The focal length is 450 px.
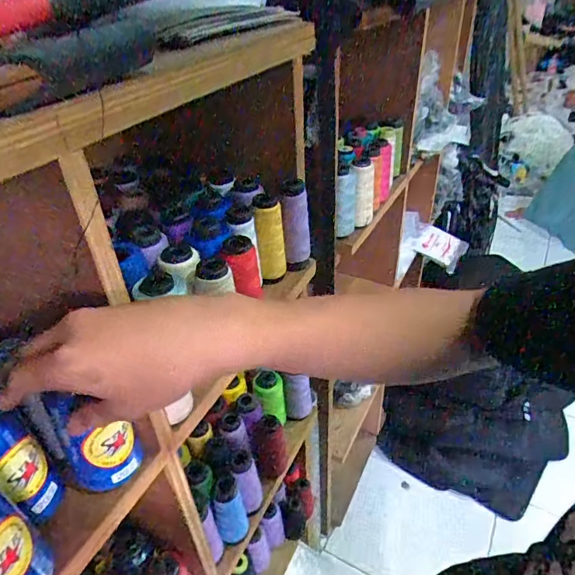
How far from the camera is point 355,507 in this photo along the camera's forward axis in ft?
4.323

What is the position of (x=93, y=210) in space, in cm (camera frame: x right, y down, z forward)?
(-11.4, -4.5, 26.6)

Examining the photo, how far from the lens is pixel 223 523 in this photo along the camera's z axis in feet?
2.000

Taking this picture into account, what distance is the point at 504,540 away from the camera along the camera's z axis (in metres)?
1.294

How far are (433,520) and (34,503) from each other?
1.304m

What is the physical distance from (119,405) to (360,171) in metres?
0.575

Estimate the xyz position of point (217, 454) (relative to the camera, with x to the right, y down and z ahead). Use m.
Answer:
(-0.096, 0.232, 0.627)

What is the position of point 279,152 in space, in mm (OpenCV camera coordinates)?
(-9, -155, 520)

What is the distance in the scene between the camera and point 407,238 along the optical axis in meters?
1.276

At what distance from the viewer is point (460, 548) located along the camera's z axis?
4.292 ft

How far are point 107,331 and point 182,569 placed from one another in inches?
16.94

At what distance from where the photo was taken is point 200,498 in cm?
58.0

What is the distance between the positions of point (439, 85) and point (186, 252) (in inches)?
33.47

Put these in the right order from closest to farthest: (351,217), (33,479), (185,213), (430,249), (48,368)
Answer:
(48,368) → (33,479) → (185,213) → (351,217) → (430,249)

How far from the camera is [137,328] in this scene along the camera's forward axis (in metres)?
0.254

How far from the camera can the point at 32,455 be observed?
318mm

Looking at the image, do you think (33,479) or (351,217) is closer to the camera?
(33,479)

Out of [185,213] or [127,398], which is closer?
[127,398]

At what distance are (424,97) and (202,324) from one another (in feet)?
3.070

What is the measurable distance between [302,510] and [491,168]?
1.582m

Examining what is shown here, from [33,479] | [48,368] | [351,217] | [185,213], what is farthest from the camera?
[351,217]

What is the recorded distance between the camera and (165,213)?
497 mm

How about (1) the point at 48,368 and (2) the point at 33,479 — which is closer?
(1) the point at 48,368
